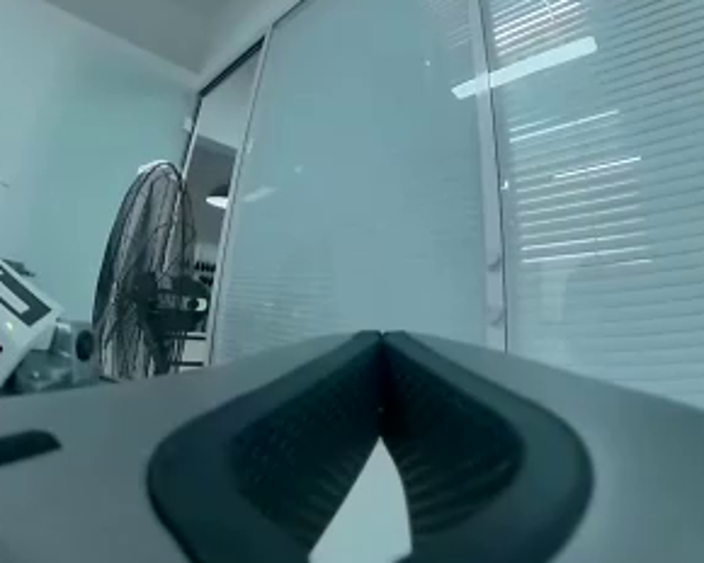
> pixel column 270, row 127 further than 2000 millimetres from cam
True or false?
False.
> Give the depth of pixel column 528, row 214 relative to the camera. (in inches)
23.3 inches.
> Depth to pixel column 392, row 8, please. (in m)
0.851 metres.
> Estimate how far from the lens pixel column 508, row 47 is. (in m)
0.609 metres.
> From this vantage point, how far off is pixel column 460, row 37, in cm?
69.2 centimetres.
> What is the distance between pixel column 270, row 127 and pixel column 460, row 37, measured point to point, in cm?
77.8 centimetres.
